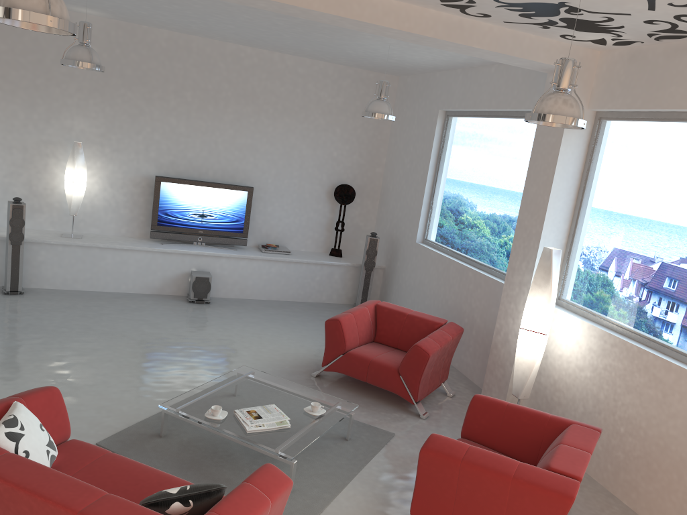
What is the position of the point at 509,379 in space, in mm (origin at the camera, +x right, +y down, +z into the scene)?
(1601, 1180, 5735)

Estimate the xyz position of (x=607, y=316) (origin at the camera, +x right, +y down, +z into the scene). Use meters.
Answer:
(2.25, 0.50, 5.07)

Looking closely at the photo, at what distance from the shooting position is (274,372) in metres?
6.09

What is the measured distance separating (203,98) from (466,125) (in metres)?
3.64

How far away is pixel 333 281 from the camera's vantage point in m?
8.93

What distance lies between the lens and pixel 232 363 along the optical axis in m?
6.15

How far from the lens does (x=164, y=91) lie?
26.7ft

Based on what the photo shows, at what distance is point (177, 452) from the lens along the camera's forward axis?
4.35m

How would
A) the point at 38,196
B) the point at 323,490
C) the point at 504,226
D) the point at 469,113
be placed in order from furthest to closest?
the point at 38,196, the point at 469,113, the point at 504,226, the point at 323,490

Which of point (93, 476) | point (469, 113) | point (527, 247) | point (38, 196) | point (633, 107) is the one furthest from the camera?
point (38, 196)

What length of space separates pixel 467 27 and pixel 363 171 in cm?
464

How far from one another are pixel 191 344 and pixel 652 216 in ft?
15.3

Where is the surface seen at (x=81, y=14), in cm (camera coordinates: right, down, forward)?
(-334, -310, 759)

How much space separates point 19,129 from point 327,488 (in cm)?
627

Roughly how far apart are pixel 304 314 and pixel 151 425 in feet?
12.2

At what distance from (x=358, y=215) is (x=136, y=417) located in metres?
5.42

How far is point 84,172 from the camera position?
774 cm

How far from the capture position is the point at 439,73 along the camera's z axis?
7952 mm

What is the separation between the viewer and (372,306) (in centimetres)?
647

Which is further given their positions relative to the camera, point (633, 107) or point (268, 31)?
point (268, 31)

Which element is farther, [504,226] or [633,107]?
[504,226]

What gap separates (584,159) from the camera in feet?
17.8
